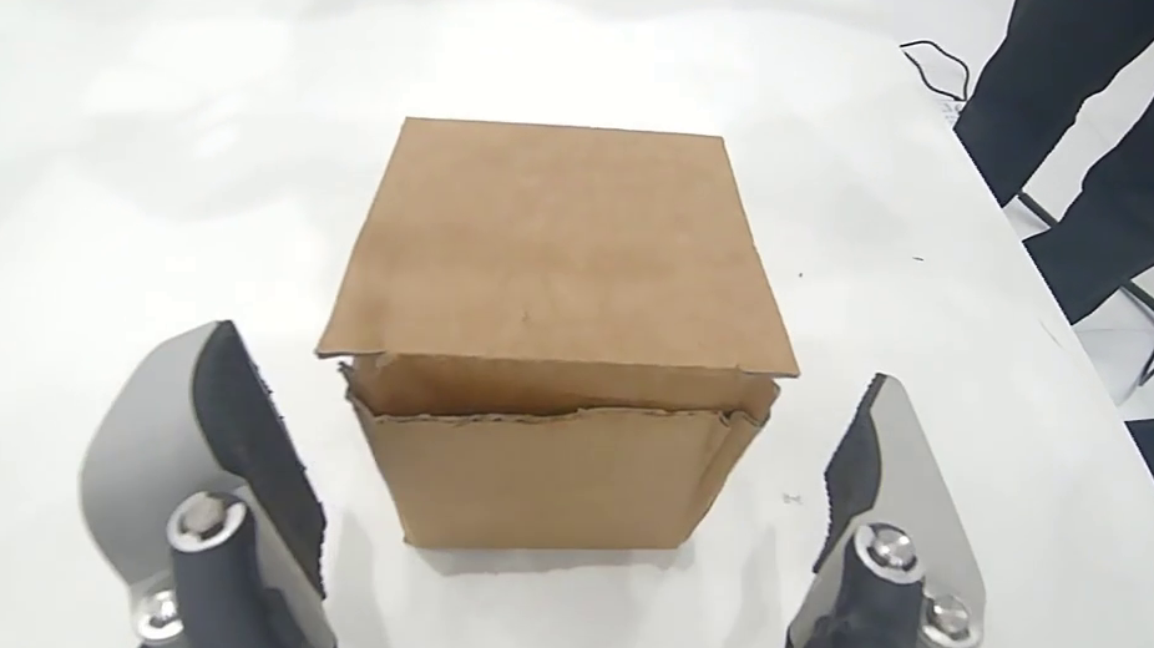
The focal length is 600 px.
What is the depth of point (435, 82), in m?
0.30
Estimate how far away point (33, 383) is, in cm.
19.5
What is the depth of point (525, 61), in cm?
31.0
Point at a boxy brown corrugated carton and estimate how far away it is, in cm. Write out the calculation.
Pixel: (555, 325)
Edge pixels: (327, 326), (792, 354)
Size in pixels = sqrt((792 - 327)^2 + (354 - 326)^2) = 466 px
Actual size: about 7.8 cm
Depth = focal length * actual size / size in pixels = 600 * 7.8 / 466 = 10.0 cm
